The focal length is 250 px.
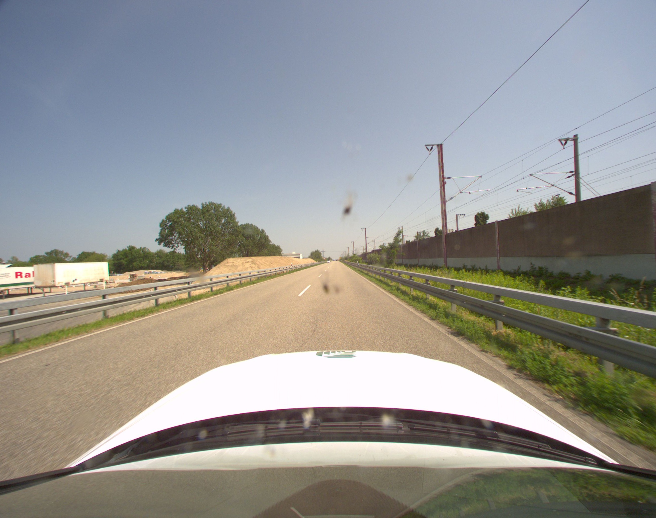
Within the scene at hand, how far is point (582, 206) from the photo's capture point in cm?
1000

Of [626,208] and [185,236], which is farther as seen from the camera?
[185,236]

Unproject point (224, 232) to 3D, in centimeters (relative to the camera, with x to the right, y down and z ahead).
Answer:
(-1908, -442, 4348)

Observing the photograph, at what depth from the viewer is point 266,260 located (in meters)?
37.1

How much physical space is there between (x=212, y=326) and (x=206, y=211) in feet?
110

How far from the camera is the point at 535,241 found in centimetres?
1241

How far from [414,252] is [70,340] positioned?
102 feet

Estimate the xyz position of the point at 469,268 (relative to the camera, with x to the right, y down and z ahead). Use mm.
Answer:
(10056, 791, 18029)

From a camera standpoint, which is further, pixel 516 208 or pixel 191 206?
pixel 516 208

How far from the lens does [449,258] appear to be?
21.9 metres

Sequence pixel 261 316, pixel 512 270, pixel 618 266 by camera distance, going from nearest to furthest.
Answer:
pixel 261 316 < pixel 618 266 < pixel 512 270

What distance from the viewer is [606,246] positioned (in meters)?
9.17

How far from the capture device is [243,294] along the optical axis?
11.7 meters

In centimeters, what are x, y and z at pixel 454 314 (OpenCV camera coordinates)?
(297, 137, 597)

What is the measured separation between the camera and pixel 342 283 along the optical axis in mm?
15829

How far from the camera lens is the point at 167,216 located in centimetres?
3510

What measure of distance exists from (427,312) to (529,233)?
10.1 metres

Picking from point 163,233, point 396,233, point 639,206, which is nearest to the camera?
point 639,206

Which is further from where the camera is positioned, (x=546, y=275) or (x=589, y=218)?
(x=546, y=275)

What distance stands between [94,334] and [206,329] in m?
2.49

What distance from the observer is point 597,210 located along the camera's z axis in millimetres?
9437

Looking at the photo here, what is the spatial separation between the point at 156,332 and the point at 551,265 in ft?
50.8

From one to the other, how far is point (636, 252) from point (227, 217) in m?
41.0
